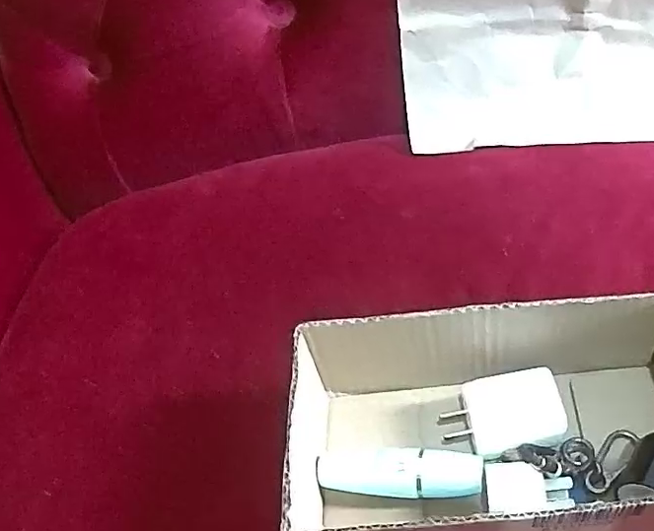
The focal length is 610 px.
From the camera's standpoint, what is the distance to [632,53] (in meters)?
0.545

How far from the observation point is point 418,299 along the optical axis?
16.60 inches

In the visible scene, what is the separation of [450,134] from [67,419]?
0.411 metres

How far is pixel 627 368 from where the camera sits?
351 mm

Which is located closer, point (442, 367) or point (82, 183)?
point (442, 367)

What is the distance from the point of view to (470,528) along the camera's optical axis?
0.250 m

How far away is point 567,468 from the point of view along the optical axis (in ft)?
1.018

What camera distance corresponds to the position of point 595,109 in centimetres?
54.7

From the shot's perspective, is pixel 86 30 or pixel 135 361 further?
pixel 86 30

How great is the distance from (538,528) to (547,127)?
0.408 m

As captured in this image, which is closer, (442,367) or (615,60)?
(442,367)

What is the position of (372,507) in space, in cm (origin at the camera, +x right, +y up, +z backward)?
(2.4, -13.8, -32.7)

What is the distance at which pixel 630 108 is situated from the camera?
0.542 m

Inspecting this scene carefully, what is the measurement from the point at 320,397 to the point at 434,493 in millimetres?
96

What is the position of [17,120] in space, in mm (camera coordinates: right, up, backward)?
(-364, 187, -642)

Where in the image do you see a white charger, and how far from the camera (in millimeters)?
(512, 409), 338 millimeters

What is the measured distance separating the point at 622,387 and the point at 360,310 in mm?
186

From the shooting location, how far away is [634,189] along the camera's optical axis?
0.465m
